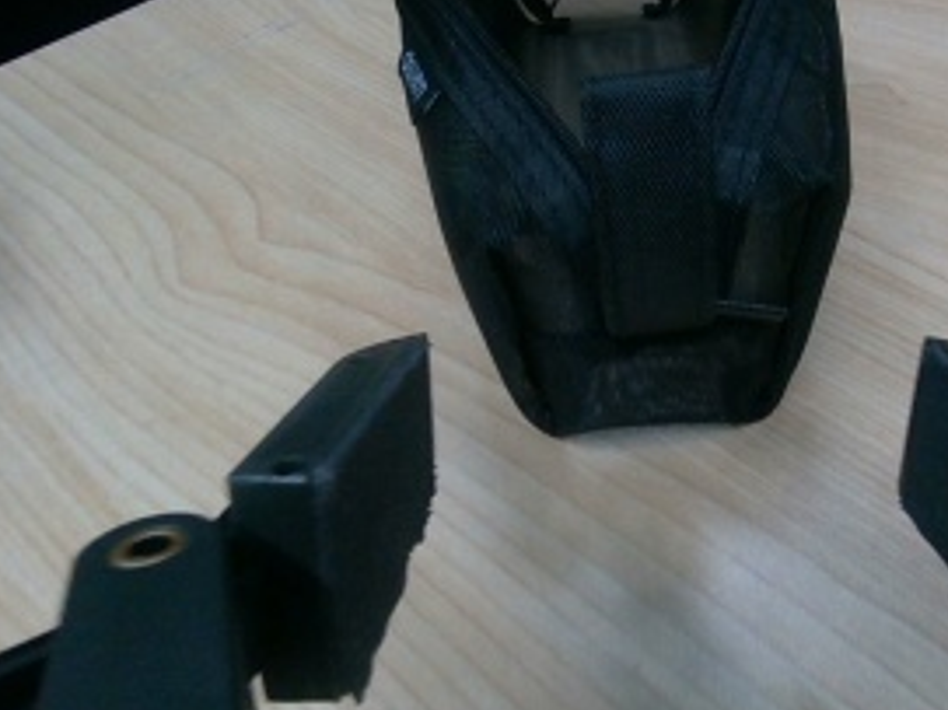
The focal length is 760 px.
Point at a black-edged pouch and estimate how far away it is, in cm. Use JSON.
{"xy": [634, 138], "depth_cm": 11.5}
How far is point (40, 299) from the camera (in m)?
0.217
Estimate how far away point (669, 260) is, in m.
0.126
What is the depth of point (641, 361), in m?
0.149
